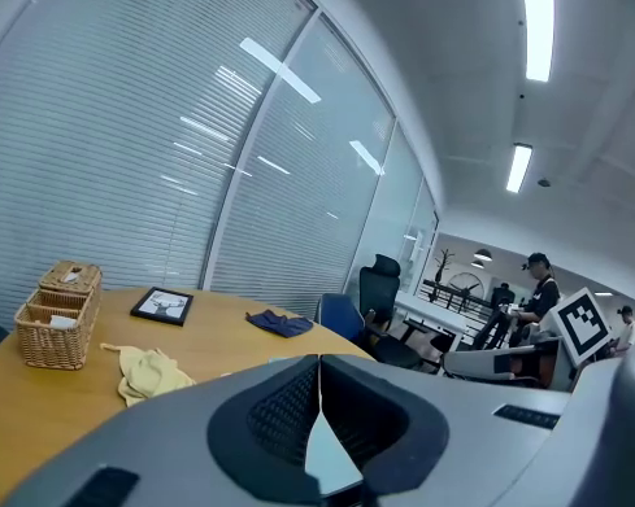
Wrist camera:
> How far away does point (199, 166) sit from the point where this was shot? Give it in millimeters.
596 millimeters
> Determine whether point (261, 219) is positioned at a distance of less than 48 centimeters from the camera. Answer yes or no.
no
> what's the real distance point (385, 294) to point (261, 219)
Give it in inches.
46.2 inches
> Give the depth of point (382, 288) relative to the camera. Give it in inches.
60.7 inches
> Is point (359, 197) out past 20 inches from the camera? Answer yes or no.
yes
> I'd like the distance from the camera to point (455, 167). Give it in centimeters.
253.2 centimeters
